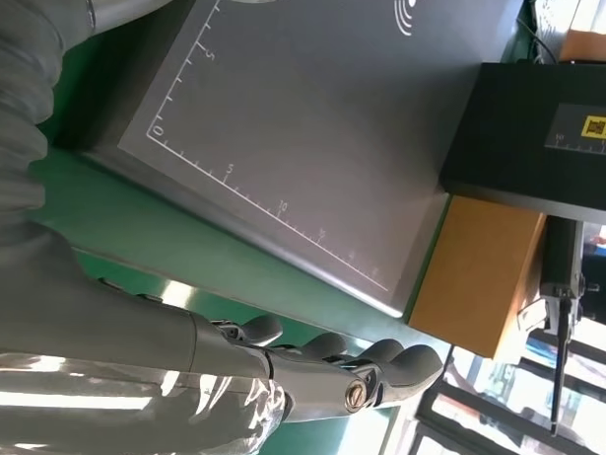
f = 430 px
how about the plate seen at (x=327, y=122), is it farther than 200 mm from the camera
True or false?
True
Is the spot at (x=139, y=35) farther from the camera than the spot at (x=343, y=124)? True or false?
False
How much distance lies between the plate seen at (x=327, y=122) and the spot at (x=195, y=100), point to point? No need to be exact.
107 mm
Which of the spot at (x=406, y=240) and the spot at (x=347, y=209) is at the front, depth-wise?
The spot at (x=347, y=209)
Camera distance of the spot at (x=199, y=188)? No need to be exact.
224 mm
